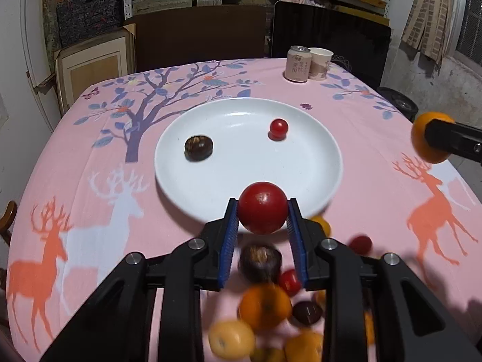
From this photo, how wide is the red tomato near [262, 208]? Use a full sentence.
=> The red tomato near [262, 208] measures 0.028 m across.
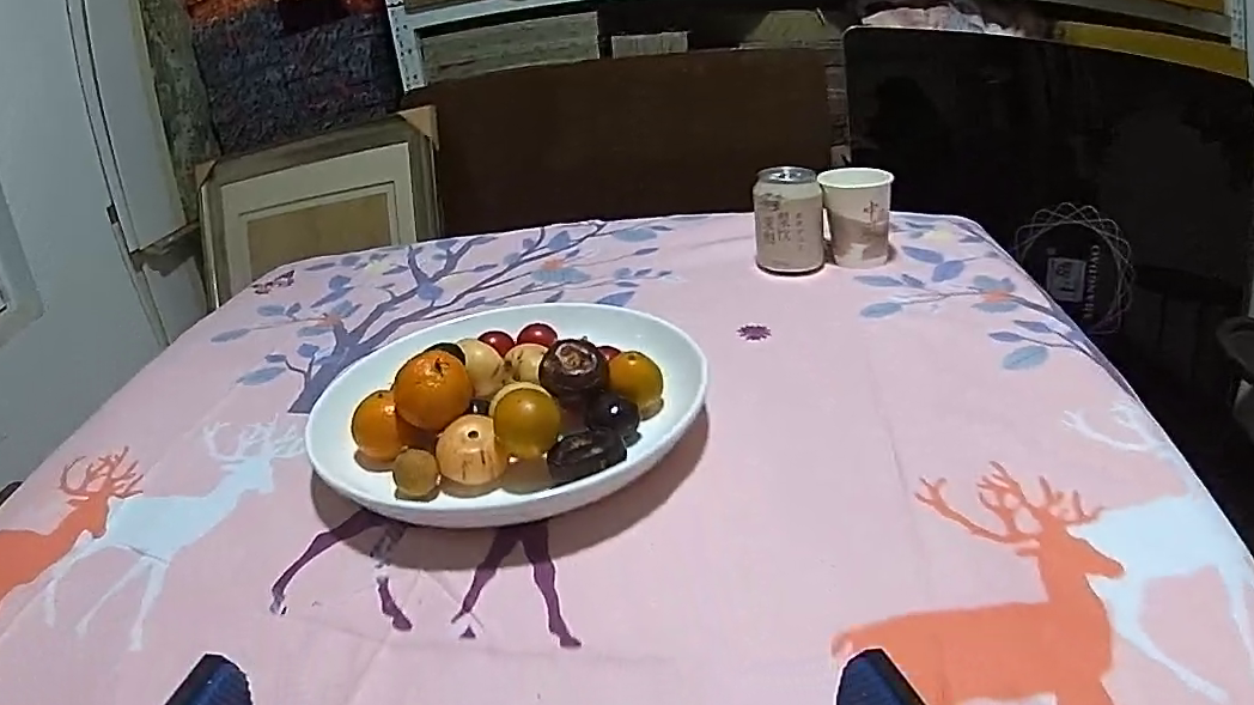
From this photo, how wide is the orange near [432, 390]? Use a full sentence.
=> The orange near [432, 390] measures 0.045 m across.
